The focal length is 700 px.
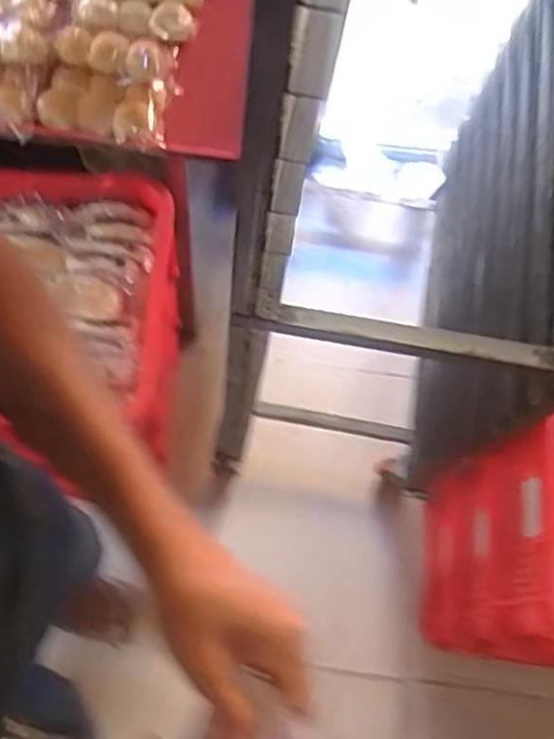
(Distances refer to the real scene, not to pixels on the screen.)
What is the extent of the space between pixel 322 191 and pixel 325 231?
133 mm

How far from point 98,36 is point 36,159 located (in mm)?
348

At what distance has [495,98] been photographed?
1307 mm

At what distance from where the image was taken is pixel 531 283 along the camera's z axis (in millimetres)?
1244

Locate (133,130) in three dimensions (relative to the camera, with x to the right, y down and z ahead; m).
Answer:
(-0.156, -0.257, 0.755)

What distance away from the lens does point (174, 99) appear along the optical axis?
0.836 meters

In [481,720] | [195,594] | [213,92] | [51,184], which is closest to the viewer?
[195,594]

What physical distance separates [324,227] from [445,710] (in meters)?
1.035

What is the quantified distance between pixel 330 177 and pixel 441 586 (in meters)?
0.942

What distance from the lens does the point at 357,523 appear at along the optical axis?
1.336 meters

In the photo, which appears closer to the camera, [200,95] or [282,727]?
[282,727]

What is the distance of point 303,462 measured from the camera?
1382mm

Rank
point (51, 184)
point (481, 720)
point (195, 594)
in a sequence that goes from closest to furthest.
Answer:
point (195, 594), point (51, 184), point (481, 720)

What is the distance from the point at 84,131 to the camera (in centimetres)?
75.7

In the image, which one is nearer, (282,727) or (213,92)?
(282,727)

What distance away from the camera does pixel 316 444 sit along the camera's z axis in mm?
1383

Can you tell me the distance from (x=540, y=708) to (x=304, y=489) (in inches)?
21.90

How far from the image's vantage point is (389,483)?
1.331 meters

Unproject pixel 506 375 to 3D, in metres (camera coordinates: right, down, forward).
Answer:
(0.267, 0.009, 0.846)

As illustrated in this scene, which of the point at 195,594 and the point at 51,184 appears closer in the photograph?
the point at 195,594

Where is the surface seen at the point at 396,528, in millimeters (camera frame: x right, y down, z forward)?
(219, 298, 1309)

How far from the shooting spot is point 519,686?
1.248 m

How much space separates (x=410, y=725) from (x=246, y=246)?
0.991 metres
